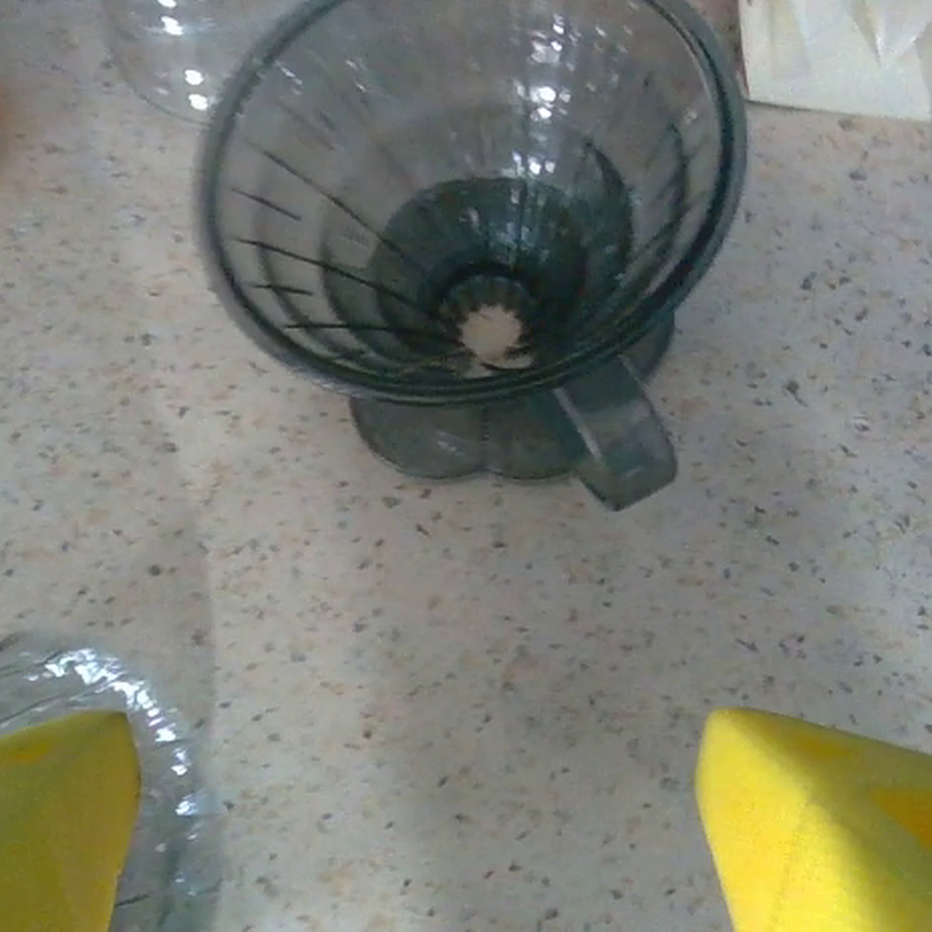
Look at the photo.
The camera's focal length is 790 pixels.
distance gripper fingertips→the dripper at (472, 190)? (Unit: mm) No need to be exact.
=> 151
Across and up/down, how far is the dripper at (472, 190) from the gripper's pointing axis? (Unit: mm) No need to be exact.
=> right by 15, up by 44
